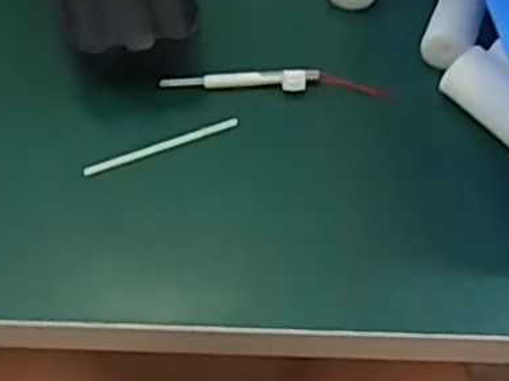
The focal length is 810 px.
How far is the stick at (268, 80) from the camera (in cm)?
31.2
